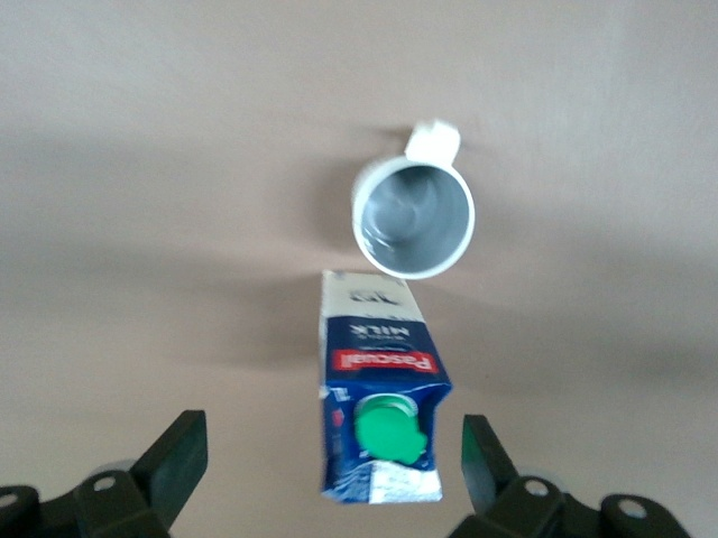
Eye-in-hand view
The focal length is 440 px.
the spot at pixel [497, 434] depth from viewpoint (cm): 47.6
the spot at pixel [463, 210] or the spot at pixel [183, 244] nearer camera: spot at pixel [463, 210]
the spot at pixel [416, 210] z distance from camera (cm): 39.2
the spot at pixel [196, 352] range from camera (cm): 42.2
